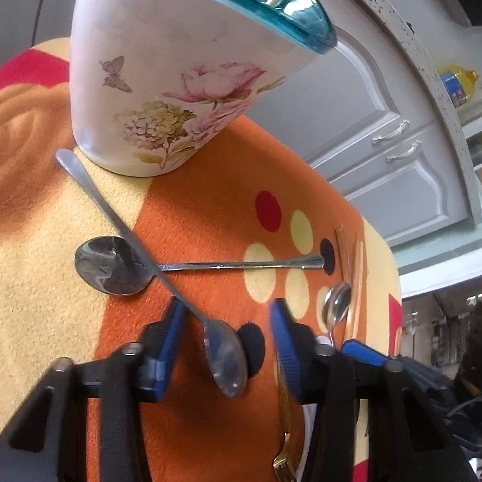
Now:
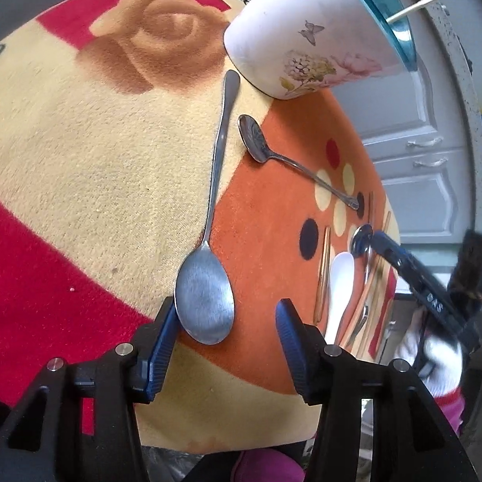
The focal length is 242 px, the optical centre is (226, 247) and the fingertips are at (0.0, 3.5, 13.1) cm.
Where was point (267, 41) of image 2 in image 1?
[88, 115]
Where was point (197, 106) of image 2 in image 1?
[36, 249]
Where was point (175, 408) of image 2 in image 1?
out of view
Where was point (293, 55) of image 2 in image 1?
[121, 120]
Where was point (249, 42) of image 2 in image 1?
[79, 124]
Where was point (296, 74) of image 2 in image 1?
[146, 142]
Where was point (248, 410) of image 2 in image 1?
out of view
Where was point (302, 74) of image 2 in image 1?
[152, 139]
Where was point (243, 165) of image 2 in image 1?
[113, 306]
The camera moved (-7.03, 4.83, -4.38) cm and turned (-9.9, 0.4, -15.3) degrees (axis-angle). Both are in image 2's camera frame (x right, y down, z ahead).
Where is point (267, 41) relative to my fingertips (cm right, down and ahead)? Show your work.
Match in image 1: (88, 115)
Lens distortion: too large to triangulate
Estimated depth ≈ 11.7 cm
Right of the camera ≈ 2.7 cm
Down from the camera ≈ -13.8 cm
From the fingertips = (right, down, depth) - fingertips = (2.7, -13.8, 11.7) - (0.0, 3.5, 13.1) = (2.7, -17.3, -1.4) cm
Between the fingers? no
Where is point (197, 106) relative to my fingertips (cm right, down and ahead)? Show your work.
Match in image 1: (36, 249)
Lens distortion: too large to triangulate
Estimated depth ≈ 13.1 cm
Right of the camera ≈ -1.8 cm
Down from the camera ≈ -8.7 cm
From the fingertips = (right, down, depth) - fingertips = (-1.8, -8.7, 13.1) - (0.0, 3.5, 13.1) = (-1.8, -12.2, 0.0) cm
Between the fingers? no
